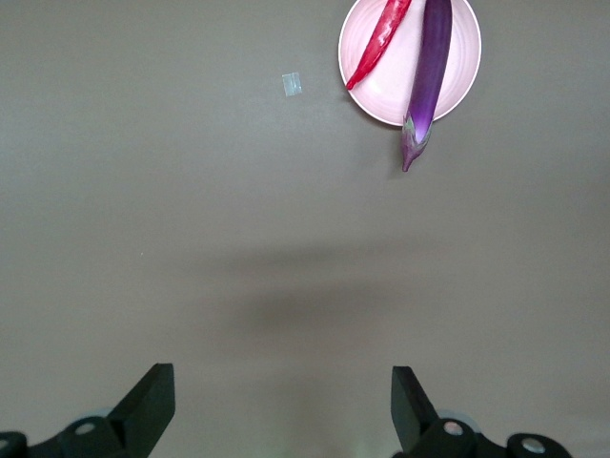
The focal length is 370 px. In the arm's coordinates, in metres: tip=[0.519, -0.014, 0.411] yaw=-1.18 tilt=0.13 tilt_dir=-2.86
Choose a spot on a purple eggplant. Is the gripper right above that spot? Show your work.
Purple eggplant: pixel (424, 86)
Where the gripper would land: (304, 216)
Gap right in the picture ~ 0.163 m
Gap up in the picture ~ 0.180 m
Picture right, in the arm's axes = (cos(yaw), sin(yaw)) = (cos(-1.18), sin(-1.18)) = (0.381, -0.925)
Picture up, in the arm's axes = (-sin(yaw), cos(yaw)) = (0.925, 0.381)
Move = gap right * picture right + gap up * picture up = 0.163 * (0.381, -0.925) + 0.180 * (0.925, 0.381) = (0.229, -0.082) m
Target = tip + move = (0.519, -0.014) + (0.229, -0.082) = (0.748, -0.096) m
Distance to move = sqrt(0.229**2 + (-0.082)**2) = 0.243 m
Lined up (within 0.02 m)? 0.243 >= 0.02, so no
